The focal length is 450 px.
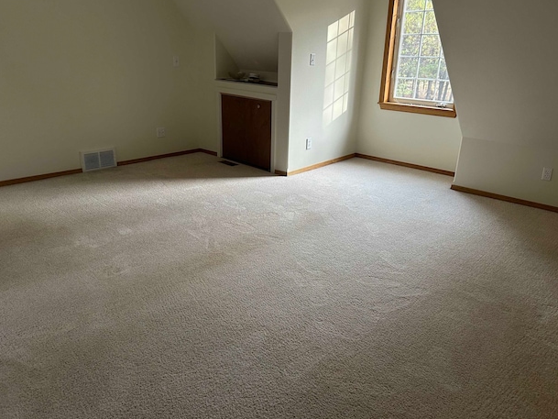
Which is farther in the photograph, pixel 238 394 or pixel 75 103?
pixel 75 103

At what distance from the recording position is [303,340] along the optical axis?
6.81ft

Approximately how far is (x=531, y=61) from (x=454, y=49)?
1.82ft

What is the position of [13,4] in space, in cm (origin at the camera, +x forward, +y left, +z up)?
(378, 226, 175)

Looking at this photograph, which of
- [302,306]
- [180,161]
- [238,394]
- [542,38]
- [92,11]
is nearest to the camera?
[238,394]

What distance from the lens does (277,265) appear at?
9.06 feet

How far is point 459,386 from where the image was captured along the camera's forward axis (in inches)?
72.3

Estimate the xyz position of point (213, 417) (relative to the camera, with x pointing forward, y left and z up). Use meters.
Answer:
(1.64, 0.24, -0.77)

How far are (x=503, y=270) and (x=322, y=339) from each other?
1433 millimetres

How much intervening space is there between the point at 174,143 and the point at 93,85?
1165 mm

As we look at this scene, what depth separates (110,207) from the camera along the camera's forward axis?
3661 mm

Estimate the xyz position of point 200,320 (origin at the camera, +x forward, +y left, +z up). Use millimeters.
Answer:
(2201, 389, -548)

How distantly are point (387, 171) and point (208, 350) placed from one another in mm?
3488

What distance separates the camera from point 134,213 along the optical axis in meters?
3.56

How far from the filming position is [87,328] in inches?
83.1

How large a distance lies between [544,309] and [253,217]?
6.62 feet

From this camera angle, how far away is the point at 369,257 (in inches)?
115

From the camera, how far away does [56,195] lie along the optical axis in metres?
3.91

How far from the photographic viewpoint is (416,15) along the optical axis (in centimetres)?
470

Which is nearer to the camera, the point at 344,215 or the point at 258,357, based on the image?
the point at 258,357

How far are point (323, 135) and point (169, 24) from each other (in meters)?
2.09

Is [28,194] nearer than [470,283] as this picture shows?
No

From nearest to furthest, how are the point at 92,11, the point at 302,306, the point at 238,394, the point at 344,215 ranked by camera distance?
the point at 238,394
the point at 302,306
the point at 344,215
the point at 92,11
